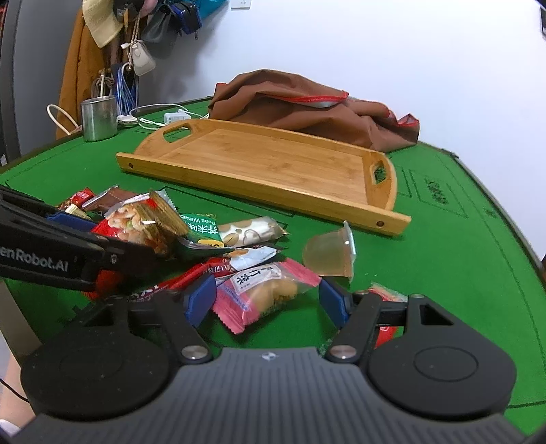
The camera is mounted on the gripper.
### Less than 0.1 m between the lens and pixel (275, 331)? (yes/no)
No

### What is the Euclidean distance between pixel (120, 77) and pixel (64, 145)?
0.487 m

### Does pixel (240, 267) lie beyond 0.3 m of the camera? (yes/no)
No

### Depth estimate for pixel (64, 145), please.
0.423 m

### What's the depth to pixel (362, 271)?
0.211 m

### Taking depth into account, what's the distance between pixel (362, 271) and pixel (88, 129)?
0.575 m

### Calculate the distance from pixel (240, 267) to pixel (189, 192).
0.154 m

